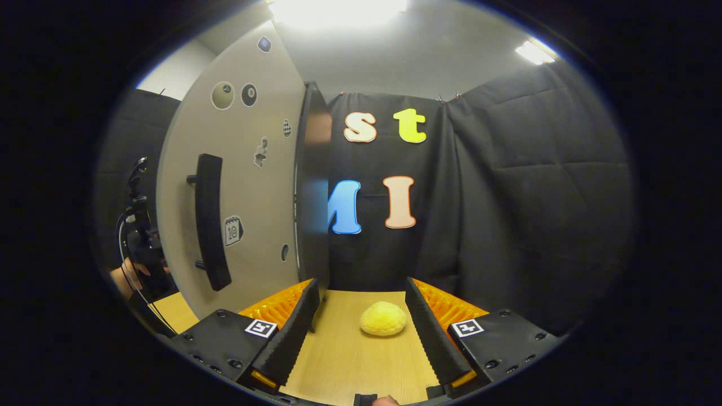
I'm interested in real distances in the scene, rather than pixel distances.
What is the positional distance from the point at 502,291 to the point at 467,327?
2.761 ft

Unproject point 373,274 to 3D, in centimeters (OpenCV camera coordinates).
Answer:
(9.0, 32.1, 92.9)

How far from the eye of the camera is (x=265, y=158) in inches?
10.50

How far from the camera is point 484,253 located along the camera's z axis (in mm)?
682

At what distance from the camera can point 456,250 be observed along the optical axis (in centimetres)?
84.8

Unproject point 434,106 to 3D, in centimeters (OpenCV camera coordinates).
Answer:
(45.7, -75.5, 83.0)

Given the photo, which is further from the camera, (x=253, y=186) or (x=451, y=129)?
(x=451, y=129)

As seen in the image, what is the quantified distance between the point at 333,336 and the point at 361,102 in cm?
126.0

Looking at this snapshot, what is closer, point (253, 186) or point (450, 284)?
point (253, 186)

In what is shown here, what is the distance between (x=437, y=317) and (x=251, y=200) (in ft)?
0.910

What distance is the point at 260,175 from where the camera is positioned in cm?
26.2

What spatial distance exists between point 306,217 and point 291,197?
7.8cm

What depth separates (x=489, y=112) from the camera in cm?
54.9

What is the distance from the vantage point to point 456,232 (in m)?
0.831

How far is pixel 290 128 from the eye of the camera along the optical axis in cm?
33.4

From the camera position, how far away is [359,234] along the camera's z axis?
2.966ft

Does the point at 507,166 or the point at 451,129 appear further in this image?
the point at 451,129
